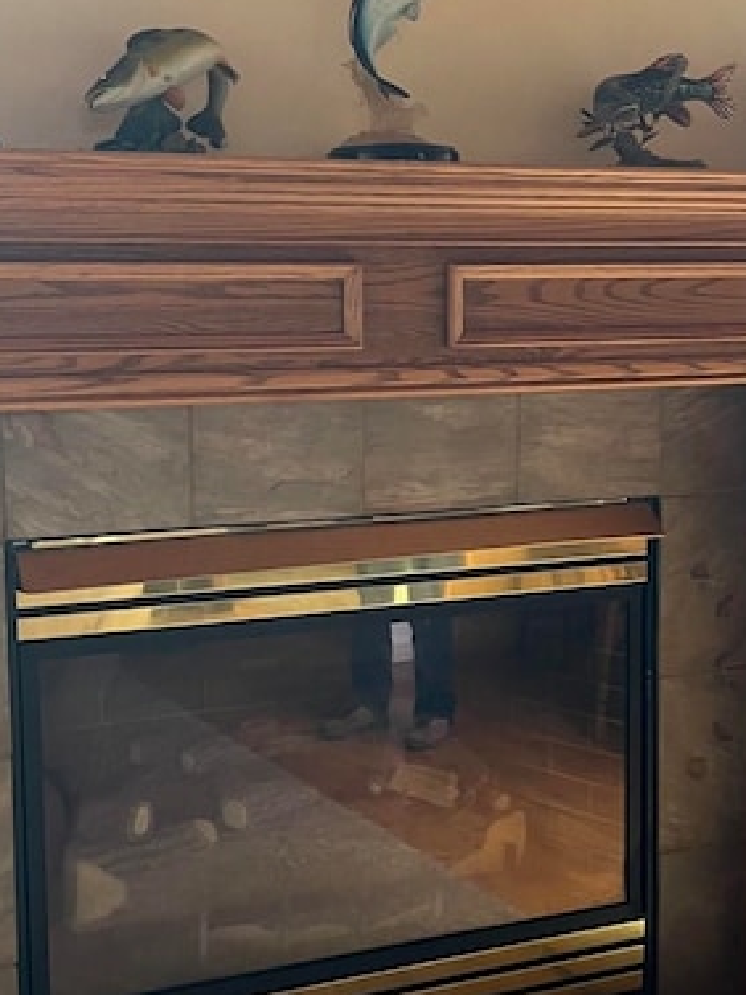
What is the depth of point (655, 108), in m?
2.189
